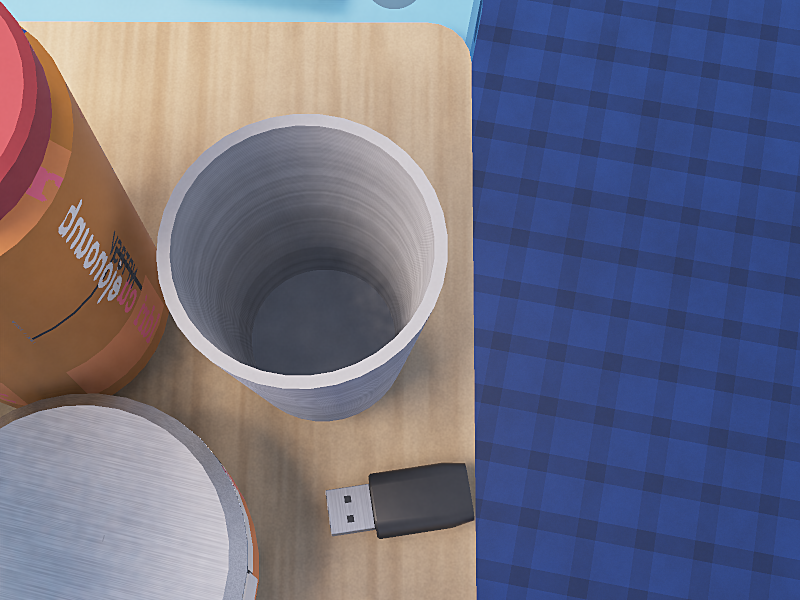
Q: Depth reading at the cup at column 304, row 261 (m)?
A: 0.377
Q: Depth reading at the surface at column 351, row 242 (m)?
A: 0.364
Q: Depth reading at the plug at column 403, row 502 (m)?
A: 0.358
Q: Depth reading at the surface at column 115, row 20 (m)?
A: 0.415
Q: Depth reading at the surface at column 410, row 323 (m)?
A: 0.299
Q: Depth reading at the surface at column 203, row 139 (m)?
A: 0.400
